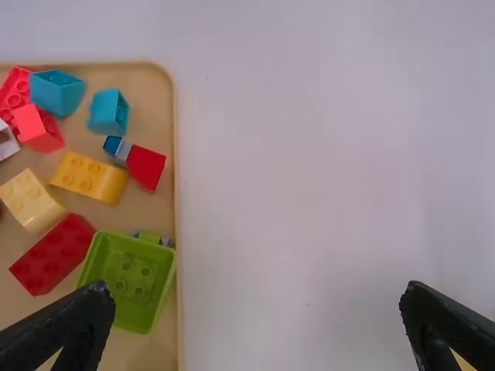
Trimming the image upward from its lower edge, which of the green hollow block at column 136, row 267 or the pale yellow block at column 25, row 195 is the first to be trimmed off?
Answer: the green hollow block
To make space for a caption beside the green hollow block at column 136, row 267, away from the red block at column 60, row 250, should the image be padded on the left or right edge?
Answer: right
Starting a slow downward pan at the top of the picture, which would a viewer see before the other: the pale yellow block at column 25, row 195 or the green hollow block at column 136, row 267?
Answer: the pale yellow block
If the arm picks up the green hollow block at column 136, row 267 and sets it down on the pale yellow block at column 25, row 195, is its sideways motion in the image leftward?
Answer: yes
Rotating the image by a half turn, which half holds the red block at column 60, row 250, left or right?
Answer: right
